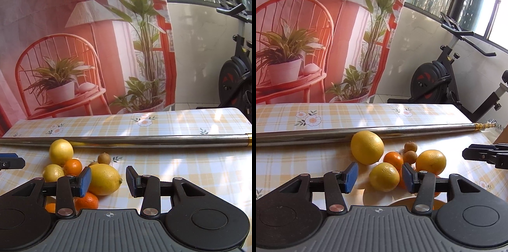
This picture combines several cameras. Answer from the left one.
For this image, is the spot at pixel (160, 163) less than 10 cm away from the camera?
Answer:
no
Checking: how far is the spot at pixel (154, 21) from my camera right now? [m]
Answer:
0.652 m
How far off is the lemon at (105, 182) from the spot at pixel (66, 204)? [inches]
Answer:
6.1 in
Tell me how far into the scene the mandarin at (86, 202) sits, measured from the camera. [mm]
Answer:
188 mm
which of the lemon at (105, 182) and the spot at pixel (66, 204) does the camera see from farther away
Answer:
the lemon at (105, 182)
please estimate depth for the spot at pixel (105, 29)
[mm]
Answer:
576 mm
